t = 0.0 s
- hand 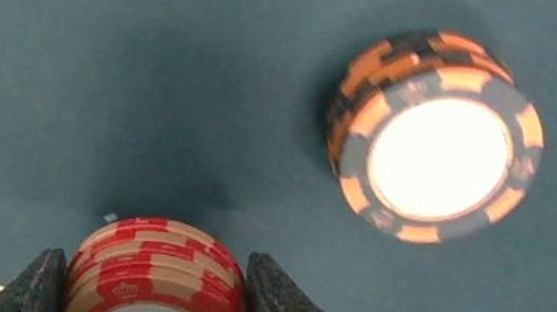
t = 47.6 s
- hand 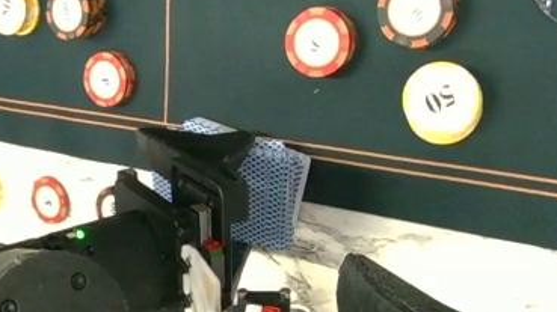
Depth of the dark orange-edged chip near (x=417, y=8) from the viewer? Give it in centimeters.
approx. 34.7 centimeters
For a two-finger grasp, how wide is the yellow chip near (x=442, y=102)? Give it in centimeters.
approx. 4.5 centimeters
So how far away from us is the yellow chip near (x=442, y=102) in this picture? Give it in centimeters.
approx. 35.1 centimeters
